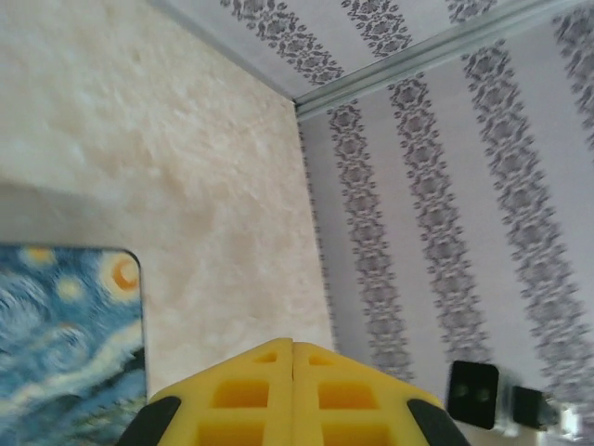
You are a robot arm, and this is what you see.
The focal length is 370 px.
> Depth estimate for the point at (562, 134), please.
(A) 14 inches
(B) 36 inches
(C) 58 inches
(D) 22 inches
D
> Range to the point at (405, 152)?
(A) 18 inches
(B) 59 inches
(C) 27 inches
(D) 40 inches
C
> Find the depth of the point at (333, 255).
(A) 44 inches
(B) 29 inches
B
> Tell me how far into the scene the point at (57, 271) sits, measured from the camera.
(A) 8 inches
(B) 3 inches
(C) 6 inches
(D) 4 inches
A
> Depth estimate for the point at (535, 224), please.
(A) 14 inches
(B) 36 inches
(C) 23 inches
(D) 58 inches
C
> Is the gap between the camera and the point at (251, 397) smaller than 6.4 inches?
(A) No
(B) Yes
B
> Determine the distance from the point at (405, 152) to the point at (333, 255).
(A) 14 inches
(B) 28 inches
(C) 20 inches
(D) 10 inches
D
